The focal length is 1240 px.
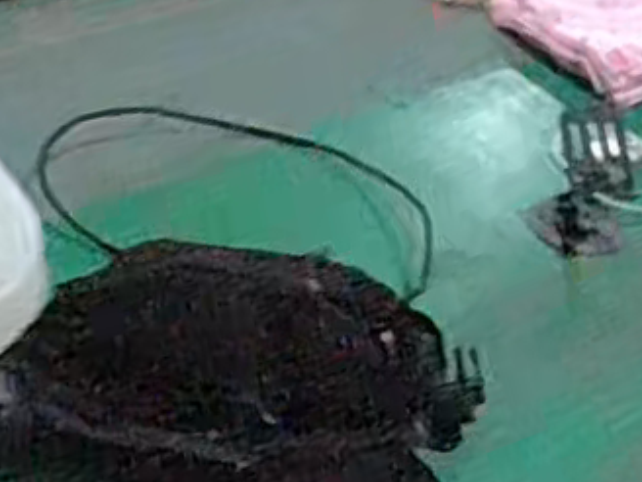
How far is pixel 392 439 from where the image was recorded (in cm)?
80.9

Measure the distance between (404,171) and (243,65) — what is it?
0.734 feet

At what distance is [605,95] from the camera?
1.23 metres

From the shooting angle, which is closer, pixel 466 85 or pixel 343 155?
pixel 343 155

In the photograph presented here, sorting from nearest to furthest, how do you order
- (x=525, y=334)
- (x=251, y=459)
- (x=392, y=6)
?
(x=251, y=459), (x=525, y=334), (x=392, y=6)

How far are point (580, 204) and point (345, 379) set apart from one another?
1.051 feet

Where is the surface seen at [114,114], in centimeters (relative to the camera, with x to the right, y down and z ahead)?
(-17.7, -10.9, 107.1)

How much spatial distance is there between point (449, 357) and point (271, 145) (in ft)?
1.02

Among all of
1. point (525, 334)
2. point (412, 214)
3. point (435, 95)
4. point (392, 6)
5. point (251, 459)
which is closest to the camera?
point (251, 459)

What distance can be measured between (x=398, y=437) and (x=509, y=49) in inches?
24.14

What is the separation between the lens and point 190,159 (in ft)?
3.47

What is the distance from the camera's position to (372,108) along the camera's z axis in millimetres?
1142

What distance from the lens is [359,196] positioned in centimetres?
103.1

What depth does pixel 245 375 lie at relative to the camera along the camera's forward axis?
2.658ft

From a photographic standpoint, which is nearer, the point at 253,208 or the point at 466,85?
the point at 253,208

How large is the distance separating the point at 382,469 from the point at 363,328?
3.75 inches

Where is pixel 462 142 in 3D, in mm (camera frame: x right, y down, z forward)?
(128, -89, 1113)

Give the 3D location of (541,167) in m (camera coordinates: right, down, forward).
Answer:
(0.187, -0.062, 1.044)

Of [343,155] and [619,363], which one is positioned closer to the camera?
[619,363]

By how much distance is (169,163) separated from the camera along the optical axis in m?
1.05

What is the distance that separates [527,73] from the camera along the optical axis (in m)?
1.28

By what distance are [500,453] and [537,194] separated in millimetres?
289

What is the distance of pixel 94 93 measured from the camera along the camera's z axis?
115.3 cm
